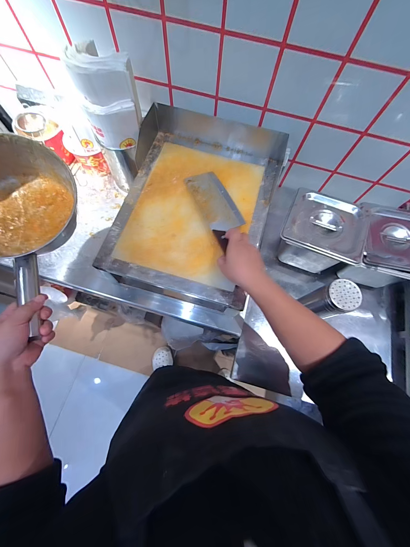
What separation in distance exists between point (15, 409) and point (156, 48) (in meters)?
0.708

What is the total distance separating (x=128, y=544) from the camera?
6.04 inches

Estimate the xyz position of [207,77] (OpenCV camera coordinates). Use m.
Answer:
(0.005, -0.441, 0.504)

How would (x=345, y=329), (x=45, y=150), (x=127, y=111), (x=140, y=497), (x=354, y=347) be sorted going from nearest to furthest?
1. (x=140, y=497)
2. (x=354, y=347)
3. (x=45, y=150)
4. (x=127, y=111)
5. (x=345, y=329)

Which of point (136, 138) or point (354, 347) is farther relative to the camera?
point (136, 138)

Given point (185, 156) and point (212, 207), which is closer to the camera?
point (212, 207)

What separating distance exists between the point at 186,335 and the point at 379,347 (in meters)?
0.690

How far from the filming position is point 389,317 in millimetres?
599

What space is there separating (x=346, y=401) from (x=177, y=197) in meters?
0.499

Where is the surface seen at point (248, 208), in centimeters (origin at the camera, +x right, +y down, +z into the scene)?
(10.4, -15.8, 54.1)

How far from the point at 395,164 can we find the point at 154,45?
0.639 meters

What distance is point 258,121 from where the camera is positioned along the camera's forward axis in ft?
1.832

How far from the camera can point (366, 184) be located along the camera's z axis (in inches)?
24.99

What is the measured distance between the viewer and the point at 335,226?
52.2 centimetres

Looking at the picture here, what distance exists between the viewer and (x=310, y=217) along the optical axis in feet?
1.730

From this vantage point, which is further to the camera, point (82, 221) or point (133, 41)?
point (82, 221)

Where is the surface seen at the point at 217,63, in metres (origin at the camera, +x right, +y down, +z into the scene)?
(0.027, -0.444, 0.473)

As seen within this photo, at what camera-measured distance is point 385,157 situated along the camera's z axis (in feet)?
1.971

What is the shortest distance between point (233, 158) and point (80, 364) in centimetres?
125.2

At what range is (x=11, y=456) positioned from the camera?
27.0 cm

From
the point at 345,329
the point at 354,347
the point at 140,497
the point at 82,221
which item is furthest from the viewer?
the point at 82,221

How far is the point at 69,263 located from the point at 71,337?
2.949 ft

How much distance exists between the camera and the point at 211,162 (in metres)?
0.586
